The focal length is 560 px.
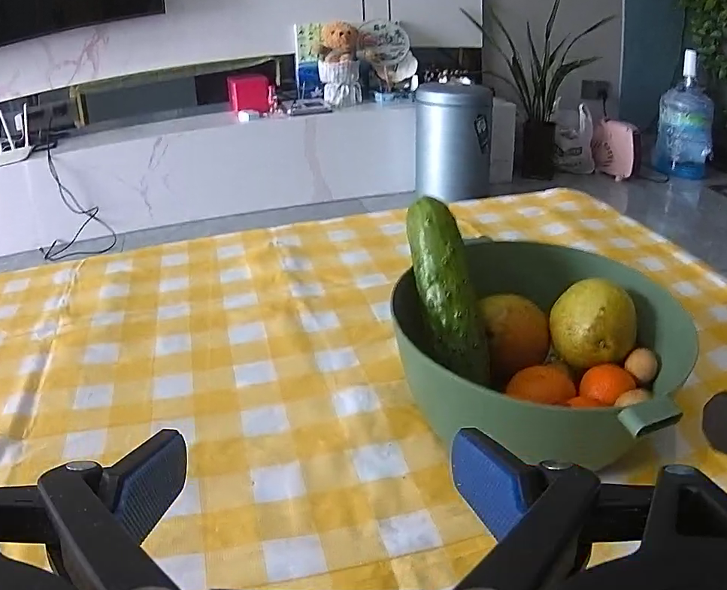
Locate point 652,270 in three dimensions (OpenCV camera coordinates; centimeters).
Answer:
(30.9, -2.6, 54.2)

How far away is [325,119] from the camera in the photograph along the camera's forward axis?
68.95 inches

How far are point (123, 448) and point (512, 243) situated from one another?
0.312 m

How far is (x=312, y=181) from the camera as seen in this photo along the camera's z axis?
71.98 inches

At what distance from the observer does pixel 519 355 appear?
14.11 inches

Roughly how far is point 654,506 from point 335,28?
1964mm

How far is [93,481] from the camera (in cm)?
9.5

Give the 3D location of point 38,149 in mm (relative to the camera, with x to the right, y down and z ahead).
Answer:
(-1047, -484, 1566)

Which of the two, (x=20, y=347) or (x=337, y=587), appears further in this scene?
(x=20, y=347)

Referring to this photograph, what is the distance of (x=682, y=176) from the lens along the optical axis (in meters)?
2.241

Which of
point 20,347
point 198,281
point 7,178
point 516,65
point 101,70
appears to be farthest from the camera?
point 516,65

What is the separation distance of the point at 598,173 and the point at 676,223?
0.513 m

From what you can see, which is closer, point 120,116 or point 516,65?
point 120,116

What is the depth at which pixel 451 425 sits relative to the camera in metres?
0.296

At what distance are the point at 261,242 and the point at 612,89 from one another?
2304mm

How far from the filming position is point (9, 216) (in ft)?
5.015

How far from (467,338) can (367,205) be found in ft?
5.077

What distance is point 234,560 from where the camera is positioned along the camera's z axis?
26.4 centimetres

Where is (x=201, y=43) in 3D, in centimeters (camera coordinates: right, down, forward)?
(-54.2, -86.8, 173.1)

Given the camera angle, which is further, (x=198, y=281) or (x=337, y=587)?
(x=198, y=281)

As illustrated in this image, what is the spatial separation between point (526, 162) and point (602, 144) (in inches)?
14.71

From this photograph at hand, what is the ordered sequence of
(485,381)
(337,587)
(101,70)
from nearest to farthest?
1. (337,587)
2. (485,381)
3. (101,70)

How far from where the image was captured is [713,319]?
1.495 feet
